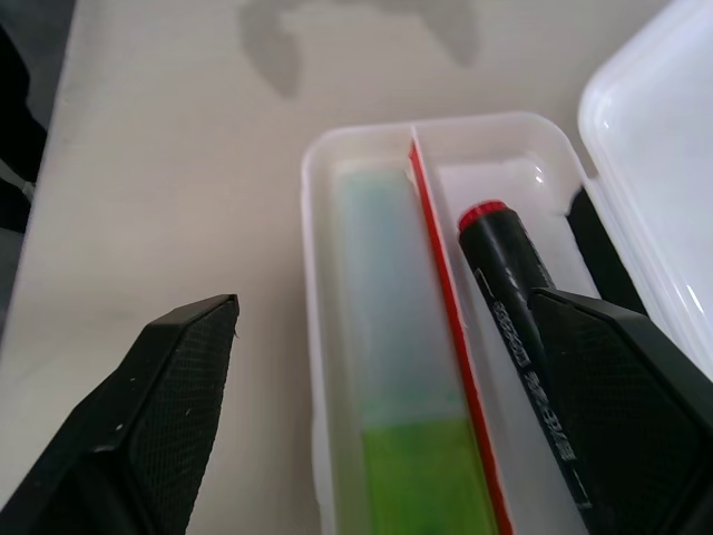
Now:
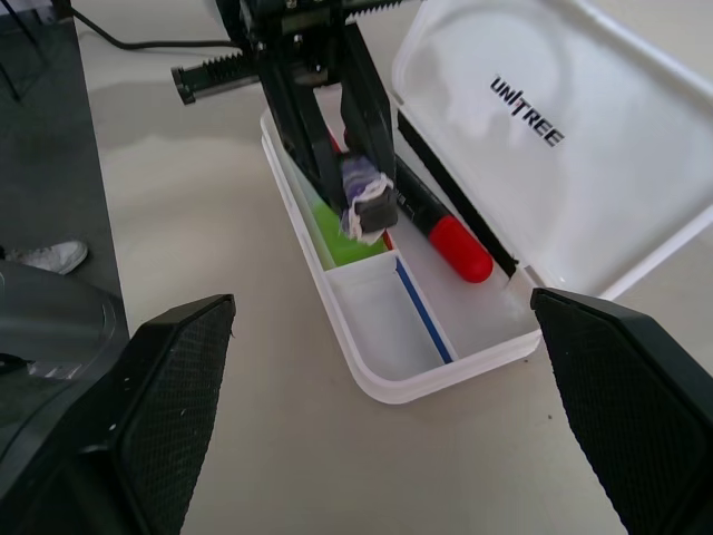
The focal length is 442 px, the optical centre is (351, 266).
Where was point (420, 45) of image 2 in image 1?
[674, 60]
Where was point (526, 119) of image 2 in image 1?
out of view
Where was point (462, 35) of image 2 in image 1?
out of view
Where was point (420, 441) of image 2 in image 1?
out of view
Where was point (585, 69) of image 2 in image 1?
out of view
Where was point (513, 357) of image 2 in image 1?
out of view
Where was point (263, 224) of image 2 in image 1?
[265, 393]
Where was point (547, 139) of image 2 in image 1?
out of view
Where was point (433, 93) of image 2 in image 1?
[678, 182]
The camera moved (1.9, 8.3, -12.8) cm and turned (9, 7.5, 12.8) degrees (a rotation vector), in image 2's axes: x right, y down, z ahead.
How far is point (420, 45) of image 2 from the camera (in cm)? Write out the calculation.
Same point in image 1: (674, 60)
Lens distortion: small
Corrected for the turn = (674, 60) rotated by (-9, -7.5, -12.8) degrees = (538, 100)
Parallax in x = 538 - 420 = 118 px
Pixels from centre = 538 - 351 = 187 px
Depth = (focal length * move right - pixels from centre * move ahead) / parallax = (442 * 1.9 - 187 * (-12.8)) / 118 = (839.8 - (-2393.6)) / 118 = 3233.4 / 118 = 27.4 cm
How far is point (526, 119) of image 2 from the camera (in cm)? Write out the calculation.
Same point in image 1: out of view, so can't triangulate
Depth ~ 20.8 cm
